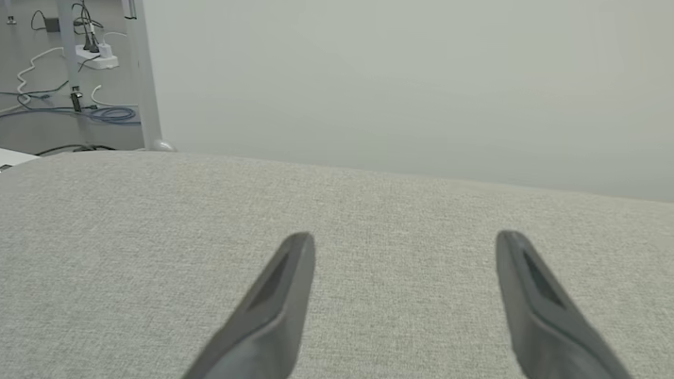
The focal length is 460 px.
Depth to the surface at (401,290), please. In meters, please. It's 0.296 m away.
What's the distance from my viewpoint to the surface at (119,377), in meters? Depth: 0.238 m.
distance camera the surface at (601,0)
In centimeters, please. It's about 55.7 cm away.
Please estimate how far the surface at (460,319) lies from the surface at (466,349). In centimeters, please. Looks like 2.4 cm.
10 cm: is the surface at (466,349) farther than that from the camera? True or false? True.
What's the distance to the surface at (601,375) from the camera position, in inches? 2.5 in or so.
